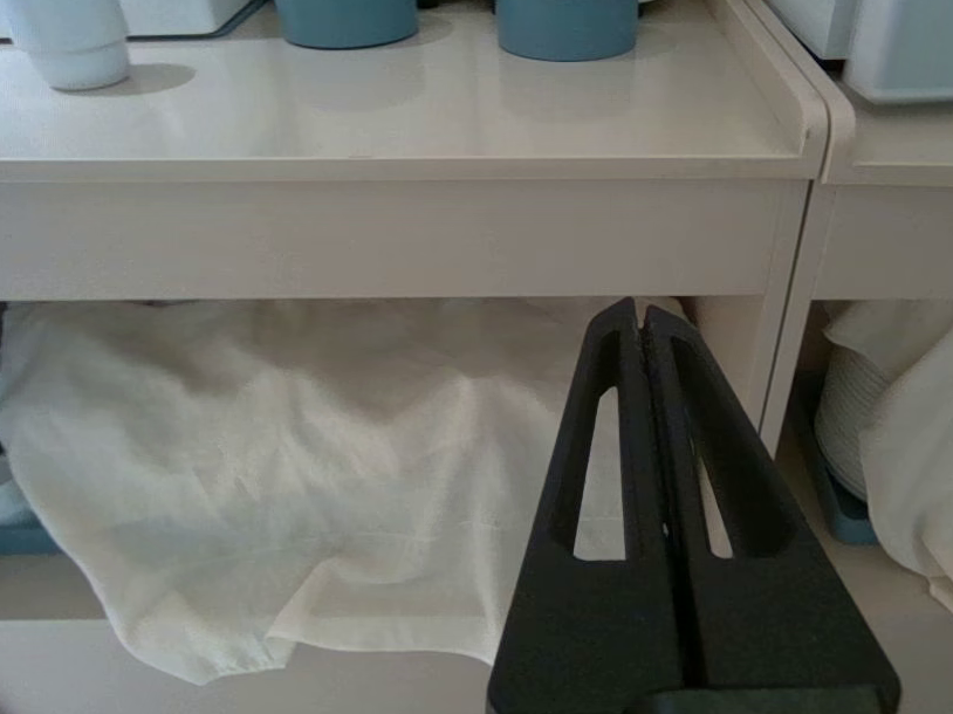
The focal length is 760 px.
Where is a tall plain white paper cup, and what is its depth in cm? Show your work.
Position in the image: (61, 5)
Edges: (13, 42), (118, 3)
Size in pixels = sqrt((118 - 13)**2 + (42 - 3)**2) = 112 px
Real size ~ 7.4 cm
Distance from the camera = focal length * real size / size in pixels = 760 * 7.4 / 112 = 50.2 cm
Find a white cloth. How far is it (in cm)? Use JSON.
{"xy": [279, 453], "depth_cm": 74.5}
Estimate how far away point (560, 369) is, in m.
0.75
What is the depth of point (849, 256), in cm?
51.1
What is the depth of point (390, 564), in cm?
77.4
